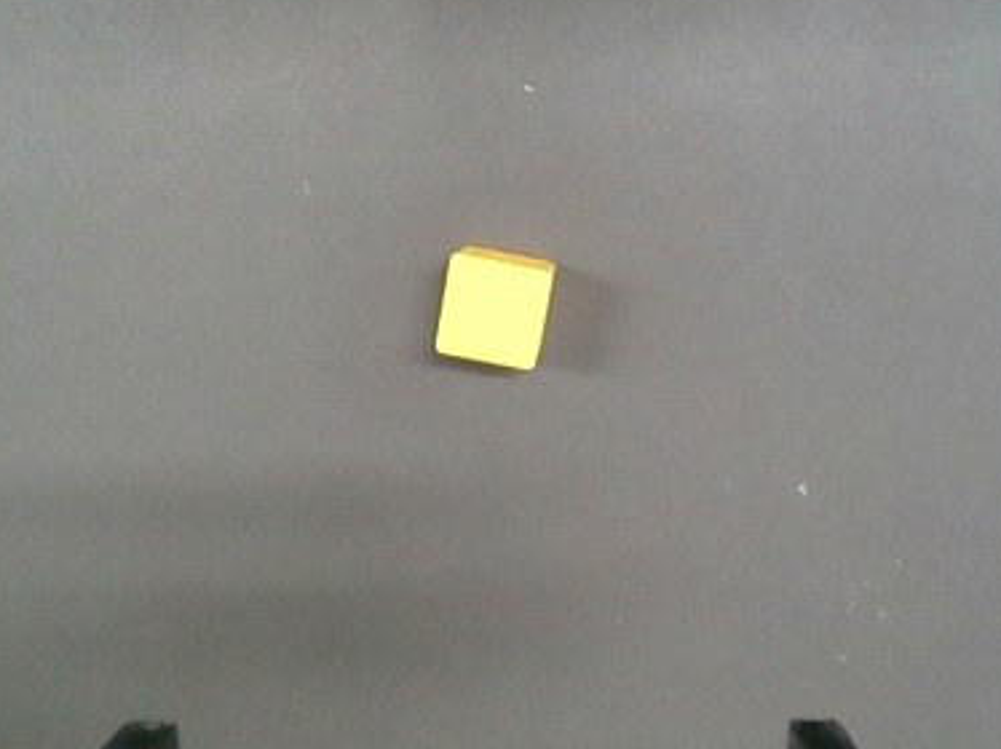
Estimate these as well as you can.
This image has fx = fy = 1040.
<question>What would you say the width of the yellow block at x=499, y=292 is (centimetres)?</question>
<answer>Best guess: 5.0 cm.</answer>
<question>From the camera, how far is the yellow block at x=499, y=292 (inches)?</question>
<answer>Estimated at 19.7 in.</answer>
